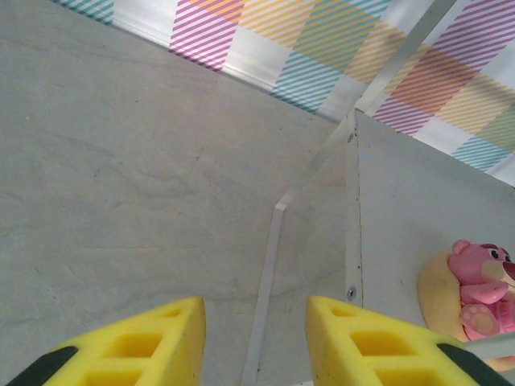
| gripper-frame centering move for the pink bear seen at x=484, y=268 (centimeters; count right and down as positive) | 11.3, 2.9 |
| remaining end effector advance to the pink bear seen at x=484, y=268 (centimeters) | 5.4 |
